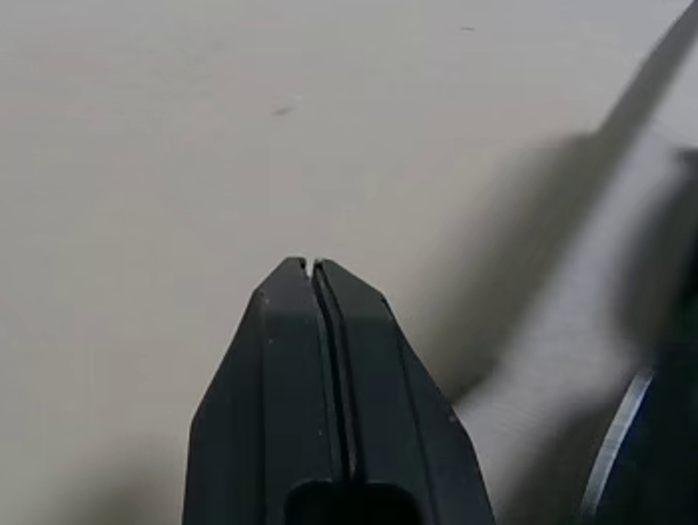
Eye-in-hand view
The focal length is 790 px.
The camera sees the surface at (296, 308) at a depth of 106 mm.
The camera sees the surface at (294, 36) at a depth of 270 mm.
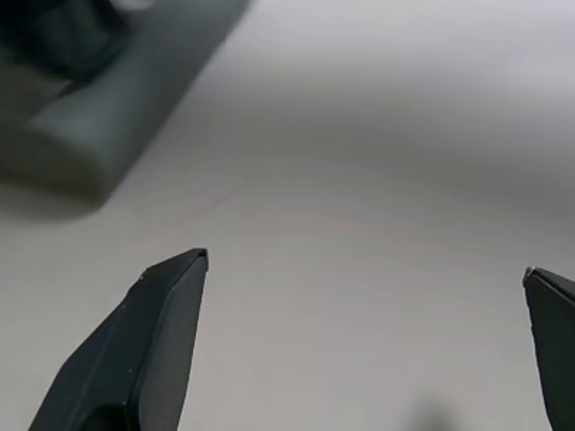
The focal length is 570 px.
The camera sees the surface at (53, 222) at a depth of 186 mm.
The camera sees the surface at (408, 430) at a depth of 135 mm.
